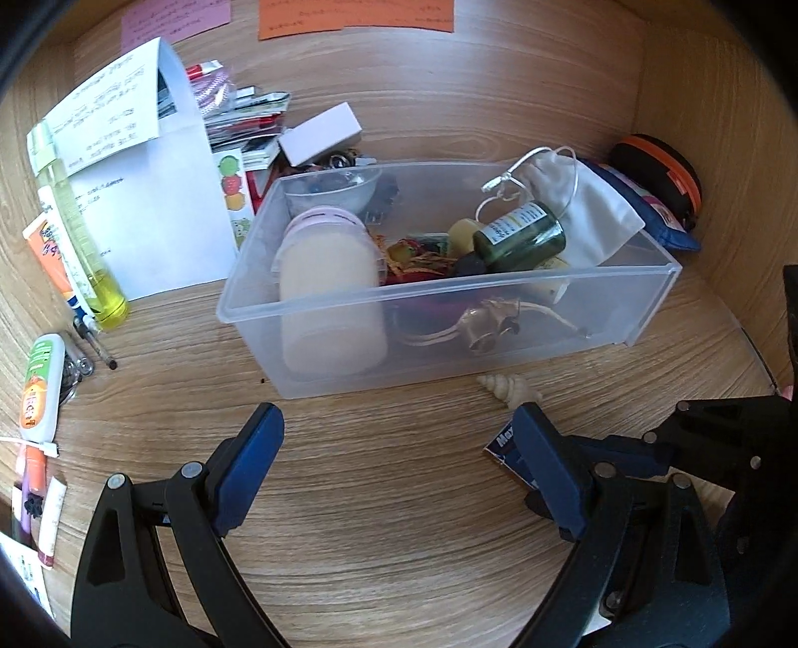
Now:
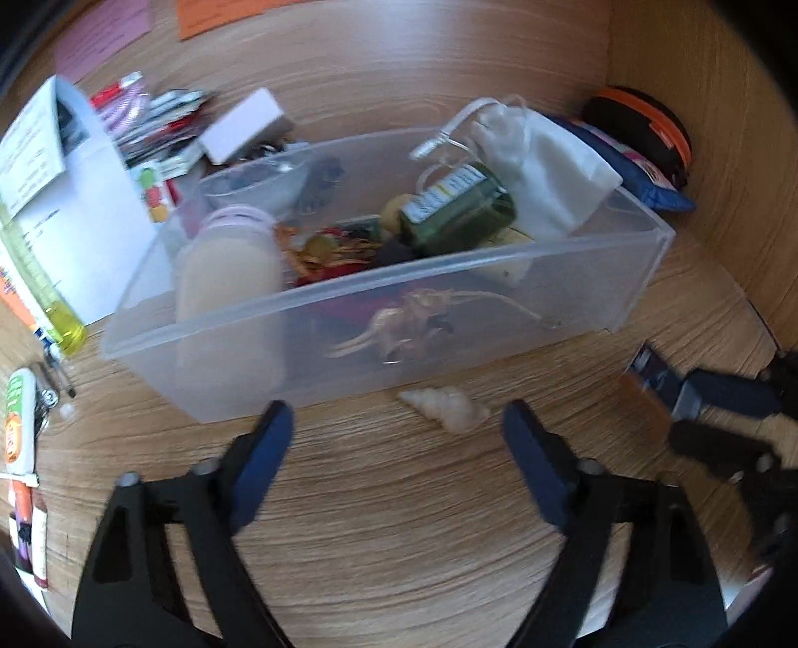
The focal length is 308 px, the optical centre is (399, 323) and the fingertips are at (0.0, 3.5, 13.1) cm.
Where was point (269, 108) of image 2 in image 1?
[351, 122]
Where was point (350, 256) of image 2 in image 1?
[422, 265]
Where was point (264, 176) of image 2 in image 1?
[339, 184]
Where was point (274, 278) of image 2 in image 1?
[373, 274]
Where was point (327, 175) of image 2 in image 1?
[387, 192]
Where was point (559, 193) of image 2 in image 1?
[596, 231]
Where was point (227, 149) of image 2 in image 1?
[306, 153]
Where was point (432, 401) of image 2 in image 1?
[502, 386]
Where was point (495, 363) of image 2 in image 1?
[541, 362]
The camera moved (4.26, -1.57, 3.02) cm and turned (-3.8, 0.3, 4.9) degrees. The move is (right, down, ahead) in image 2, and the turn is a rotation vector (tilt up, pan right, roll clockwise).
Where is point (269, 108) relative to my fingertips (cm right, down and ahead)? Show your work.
Same point in image 1: (351, 122)
Lens distortion: too large to triangulate
Estimated depth ≈ 18.3 cm
Right of the camera ≈ -10.3 cm
Down from the camera ≈ -17.1 cm
From the fingertips = (right, down, depth) - fingertips = (-10.3, -17.1, 18.3) - (0.0, 3.5, 13.1) = (-10.3, -20.6, 5.2) cm
Between the fingers? no
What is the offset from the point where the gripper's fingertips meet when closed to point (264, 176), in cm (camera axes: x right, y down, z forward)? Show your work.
Same point in image 1: (339, 184)
Lens distortion: too large to triangulate
Estimated depth ≈ 19.3 cm
Right of the camera ≈ -10.0 cm
Down from the camera ≈ -10.9 cm
From the fingertips = (right, down, depth) - fingertips = (-10.0, -10.9, 19.3) - (0.0, 3.5, 13.1) = (-10.0, -14.4, 6.2) cm
Between the fingers? no
